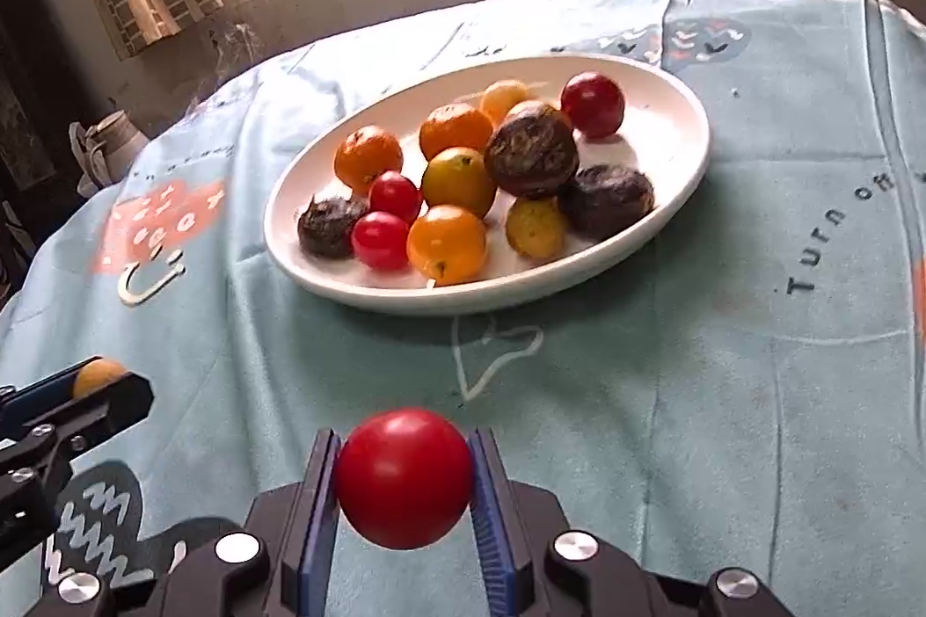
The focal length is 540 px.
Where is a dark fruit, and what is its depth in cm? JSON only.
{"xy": [603, 197], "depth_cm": 22.2}
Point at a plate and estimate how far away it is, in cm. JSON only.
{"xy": [662, 138], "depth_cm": 27.0}
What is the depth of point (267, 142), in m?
0.453
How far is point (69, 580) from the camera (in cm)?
6.4
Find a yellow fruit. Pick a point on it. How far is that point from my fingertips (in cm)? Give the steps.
Where the fingertips would meet: at (413, 458), depth ≈ 12.9 cm
Yellow fruit: at (535, 228), depth ≈ 22.8 cm
Ahead = object depth - fingertip depth = 22.8 - 12.9 = 9.9 cm
Right of the fingertips ≈ 5.4 cm
Down from the fingertips ≈ -7.1 cm
Distance = √(ahead² + right² + down²) = √(9.9² + 5.4² + (-7.1)²) = 13.3 cm
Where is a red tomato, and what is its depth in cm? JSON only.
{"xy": [404, 475], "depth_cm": 10.5}
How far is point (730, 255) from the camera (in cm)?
20.4
